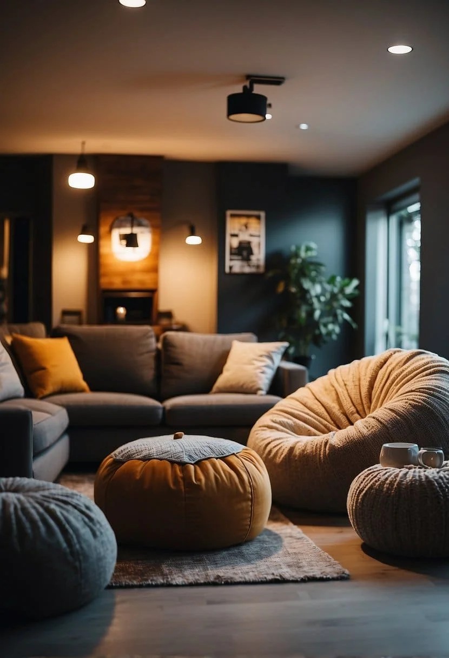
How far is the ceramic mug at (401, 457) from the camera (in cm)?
321.7
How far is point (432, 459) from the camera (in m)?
3.18
